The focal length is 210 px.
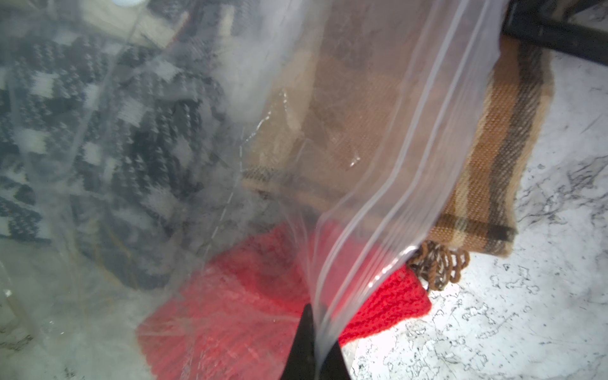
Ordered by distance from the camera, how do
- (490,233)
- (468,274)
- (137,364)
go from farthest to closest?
1. (137,364)
2. (468,274)
3. (490,233)

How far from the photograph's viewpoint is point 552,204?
16.8 cm

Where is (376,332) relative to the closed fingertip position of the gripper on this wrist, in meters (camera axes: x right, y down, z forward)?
(0.054, 0.053, 0.070)

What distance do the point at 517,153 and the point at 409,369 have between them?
181mm

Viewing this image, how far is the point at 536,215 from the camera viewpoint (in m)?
0.169

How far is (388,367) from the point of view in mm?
180

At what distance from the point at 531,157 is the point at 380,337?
0.183m

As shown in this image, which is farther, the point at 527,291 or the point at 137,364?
the point at 137,364

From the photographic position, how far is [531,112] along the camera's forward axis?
150mm

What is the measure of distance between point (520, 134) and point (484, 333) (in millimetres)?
149

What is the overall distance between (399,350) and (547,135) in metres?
0.202

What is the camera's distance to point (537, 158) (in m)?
0.168

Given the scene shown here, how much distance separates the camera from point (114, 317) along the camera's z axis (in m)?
0.207

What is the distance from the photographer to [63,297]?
0.214 m

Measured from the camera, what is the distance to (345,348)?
18.4cm

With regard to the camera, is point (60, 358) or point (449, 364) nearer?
point (449, 364)

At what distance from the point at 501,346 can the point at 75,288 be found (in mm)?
393

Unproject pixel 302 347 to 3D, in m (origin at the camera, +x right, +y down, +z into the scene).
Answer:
(-0.002, 0.047, 0.068)

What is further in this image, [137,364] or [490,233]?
[137,364]

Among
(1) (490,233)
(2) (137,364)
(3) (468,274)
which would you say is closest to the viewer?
(1) (490,233)

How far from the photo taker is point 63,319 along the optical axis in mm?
215

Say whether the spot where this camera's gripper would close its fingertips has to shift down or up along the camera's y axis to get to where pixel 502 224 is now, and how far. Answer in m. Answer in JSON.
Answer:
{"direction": "up", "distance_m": 0.028}

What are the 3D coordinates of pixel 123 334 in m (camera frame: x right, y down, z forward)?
(-0.180, 0.131, 0.207)

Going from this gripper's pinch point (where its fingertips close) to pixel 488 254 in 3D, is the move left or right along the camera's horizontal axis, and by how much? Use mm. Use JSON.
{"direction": "right", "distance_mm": 136}

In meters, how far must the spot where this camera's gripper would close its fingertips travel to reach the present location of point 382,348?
0.131

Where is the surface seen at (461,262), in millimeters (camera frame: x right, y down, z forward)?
(125, 54, 172)
